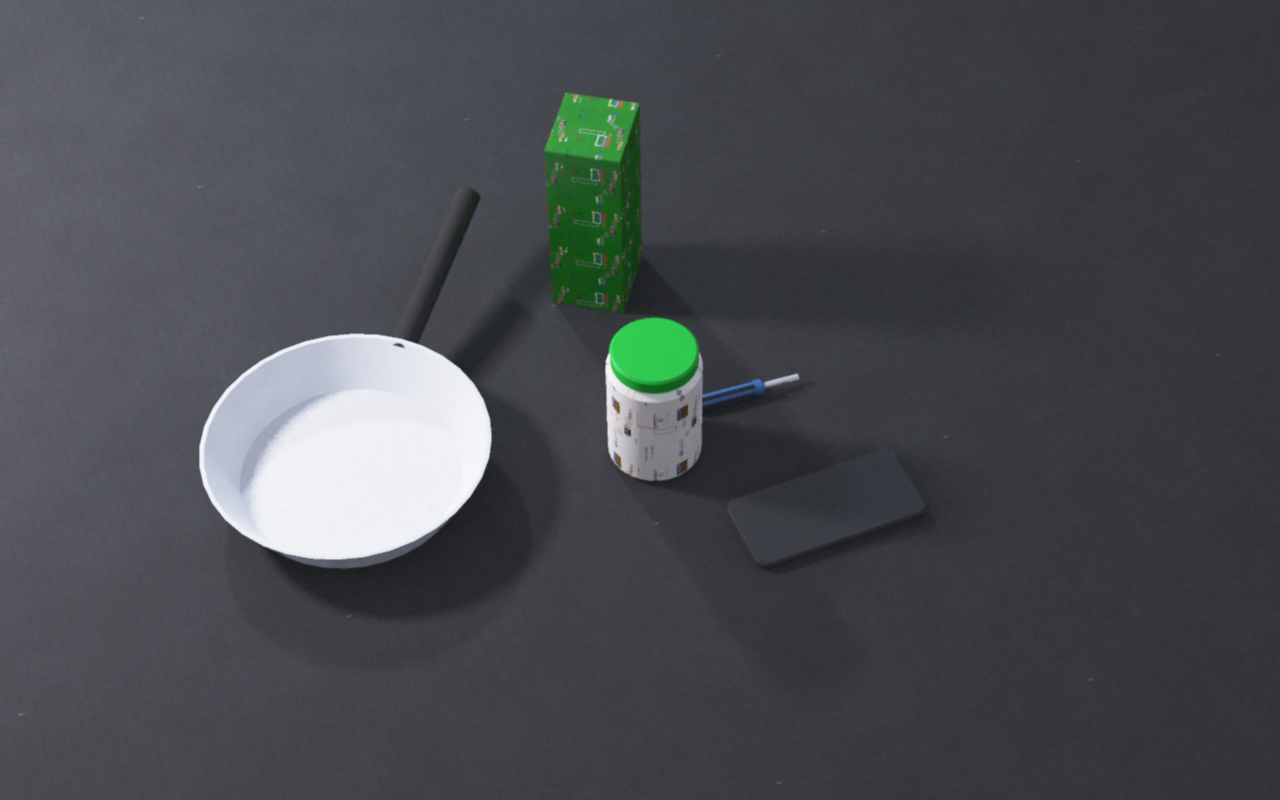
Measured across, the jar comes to 0.08 m.
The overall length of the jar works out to 0.14 m.
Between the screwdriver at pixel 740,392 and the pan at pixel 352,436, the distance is 0.33 m.
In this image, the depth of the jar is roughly 1.80 m.
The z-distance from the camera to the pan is 1.91 m.
